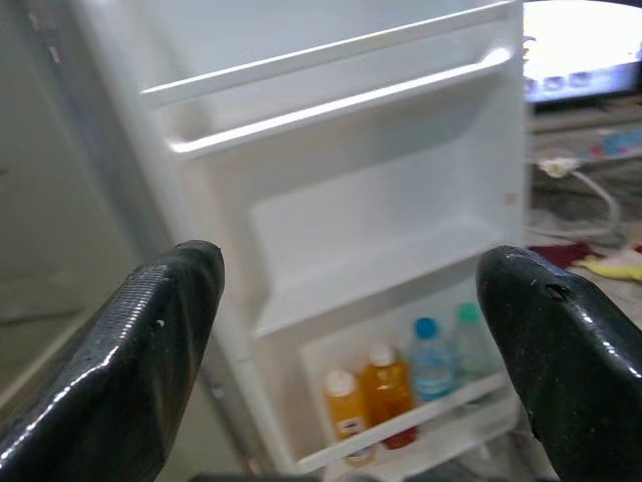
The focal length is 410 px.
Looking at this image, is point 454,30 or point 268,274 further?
point 268,274

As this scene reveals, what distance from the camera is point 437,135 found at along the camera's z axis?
0.474 m

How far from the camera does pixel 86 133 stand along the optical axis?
380mm

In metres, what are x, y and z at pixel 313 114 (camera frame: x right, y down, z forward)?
(-0.010, -0.115, 0.366)

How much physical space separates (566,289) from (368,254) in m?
0.438

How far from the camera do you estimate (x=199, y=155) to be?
345mm

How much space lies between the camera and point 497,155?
45.5 centimetres

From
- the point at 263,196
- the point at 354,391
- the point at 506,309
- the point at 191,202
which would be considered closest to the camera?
the point at 506,309

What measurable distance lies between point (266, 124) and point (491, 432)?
0.562 m

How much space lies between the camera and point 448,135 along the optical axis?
1.569 feet

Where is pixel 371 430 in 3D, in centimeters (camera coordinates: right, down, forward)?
(6.4, 25.3, 54.6)

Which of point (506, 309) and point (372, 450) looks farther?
point (372, 450)

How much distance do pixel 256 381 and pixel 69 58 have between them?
1.179 ft

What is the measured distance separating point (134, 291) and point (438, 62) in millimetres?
401

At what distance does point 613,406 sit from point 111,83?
38.9 centimetres

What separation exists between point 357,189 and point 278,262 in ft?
0.412

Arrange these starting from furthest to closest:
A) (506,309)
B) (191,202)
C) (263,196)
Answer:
(263,196) > (191,202) > (506,309)

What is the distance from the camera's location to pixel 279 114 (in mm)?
367

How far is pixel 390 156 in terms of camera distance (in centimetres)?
46.6

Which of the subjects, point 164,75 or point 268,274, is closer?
point 164,75

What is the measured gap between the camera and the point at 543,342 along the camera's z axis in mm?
74

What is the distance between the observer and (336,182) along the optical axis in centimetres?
45.8

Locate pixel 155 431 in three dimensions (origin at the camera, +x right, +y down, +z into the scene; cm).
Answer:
(-2.8, 3.1, 6.7)
